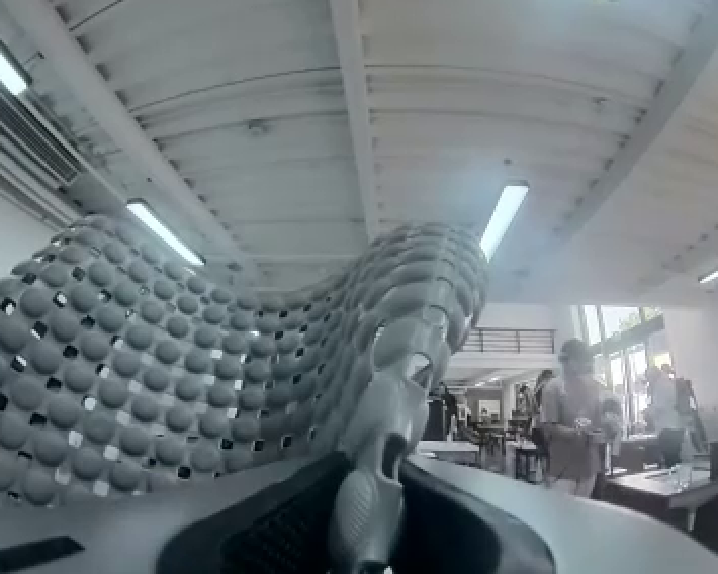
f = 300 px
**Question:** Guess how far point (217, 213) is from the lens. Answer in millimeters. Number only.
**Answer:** 2299

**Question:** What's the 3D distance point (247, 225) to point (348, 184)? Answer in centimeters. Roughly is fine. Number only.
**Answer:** 101

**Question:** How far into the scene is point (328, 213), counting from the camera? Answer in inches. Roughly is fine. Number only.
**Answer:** 88

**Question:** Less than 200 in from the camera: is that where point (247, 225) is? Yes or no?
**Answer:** Yes.

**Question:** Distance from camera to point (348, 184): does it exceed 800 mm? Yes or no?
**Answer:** Yes.

